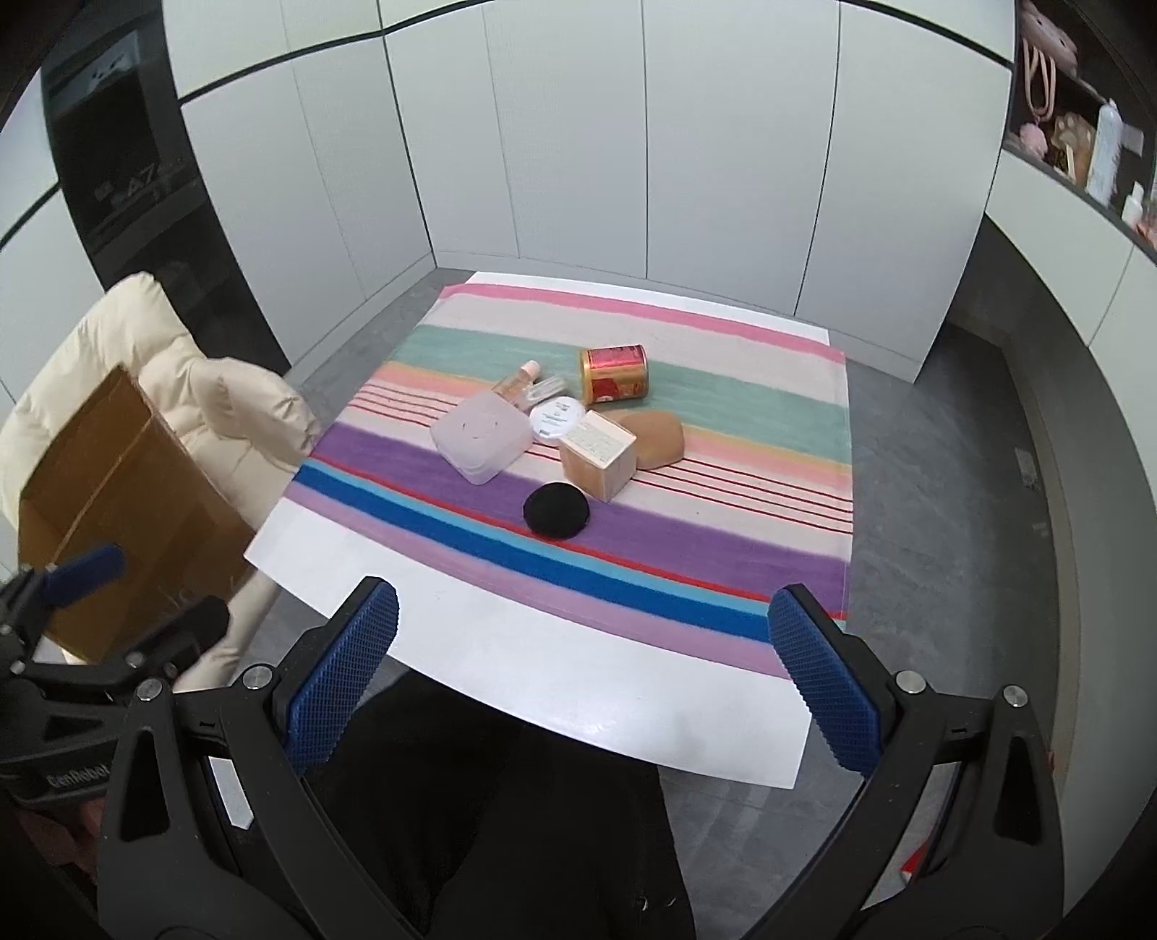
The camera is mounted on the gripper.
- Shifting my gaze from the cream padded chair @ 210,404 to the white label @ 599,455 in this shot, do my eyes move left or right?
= right
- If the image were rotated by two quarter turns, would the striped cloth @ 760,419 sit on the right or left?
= left
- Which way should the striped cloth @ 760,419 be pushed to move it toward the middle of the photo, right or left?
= left
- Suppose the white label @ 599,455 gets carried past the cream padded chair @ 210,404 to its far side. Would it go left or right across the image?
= left
